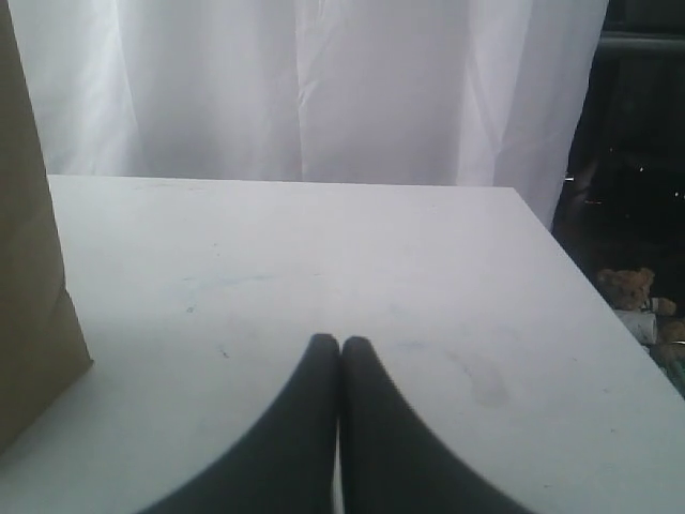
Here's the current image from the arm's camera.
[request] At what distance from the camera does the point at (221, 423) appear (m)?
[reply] 0.335
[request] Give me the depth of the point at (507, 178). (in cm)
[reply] 76.1
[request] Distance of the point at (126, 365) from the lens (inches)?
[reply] 15.0
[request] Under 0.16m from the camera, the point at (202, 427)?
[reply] No.
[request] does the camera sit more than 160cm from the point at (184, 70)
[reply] No.
